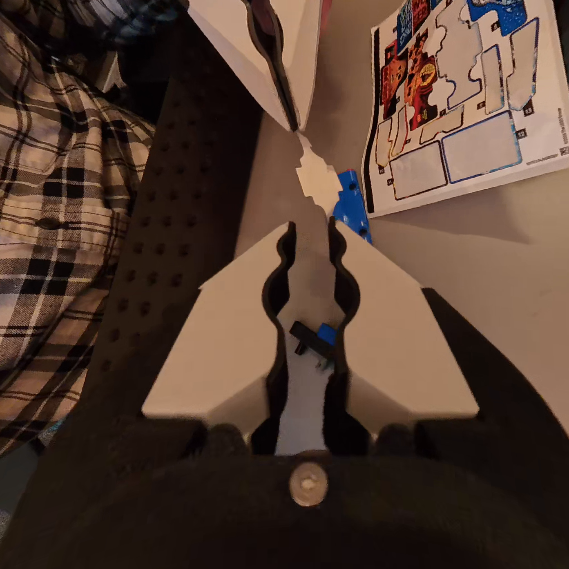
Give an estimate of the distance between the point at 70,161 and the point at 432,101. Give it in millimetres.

254

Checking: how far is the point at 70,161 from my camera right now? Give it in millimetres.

253

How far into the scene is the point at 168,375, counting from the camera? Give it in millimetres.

74

